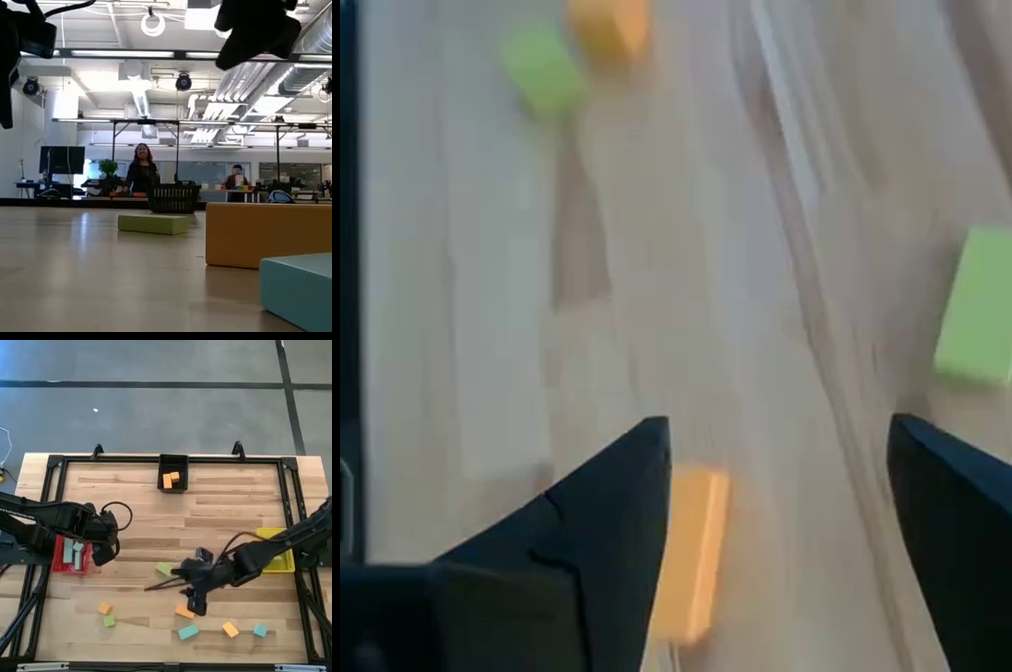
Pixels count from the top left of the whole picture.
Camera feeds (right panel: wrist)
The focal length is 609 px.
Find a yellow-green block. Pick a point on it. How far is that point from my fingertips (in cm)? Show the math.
Where the fingertips would meet: pixel (789, 442), depth ≈ 10.9 cm
Yellow-green block: pixel (988, 305), depth ≈ 23.9 cm
Forward = object depth - fingertip depth = 23.9 - 10.9 = 13.0 cm
Right of the fingertips ≈ 9.2 cm
Down from the fingertips ≈ -3.2 cm
Distance = sqrt(forward^2 + right^2 + down^2) = sqrt(13.0^2 + 9.2^2 + (-3.2)^2) = 16.2 cm
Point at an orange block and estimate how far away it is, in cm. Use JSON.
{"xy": [688, 550], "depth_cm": 21.8}
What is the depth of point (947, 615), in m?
0.083
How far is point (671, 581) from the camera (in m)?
0.216
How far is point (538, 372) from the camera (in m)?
0.280
